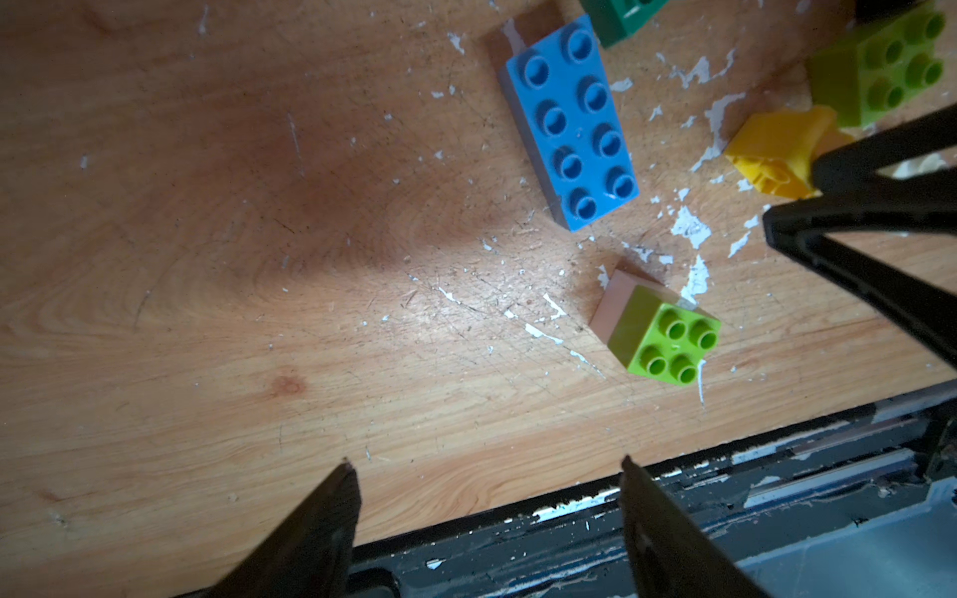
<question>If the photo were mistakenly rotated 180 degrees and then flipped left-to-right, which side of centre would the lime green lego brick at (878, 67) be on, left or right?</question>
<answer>right</answer>
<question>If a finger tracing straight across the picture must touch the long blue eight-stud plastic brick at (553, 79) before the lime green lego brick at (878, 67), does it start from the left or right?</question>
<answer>left</answer>
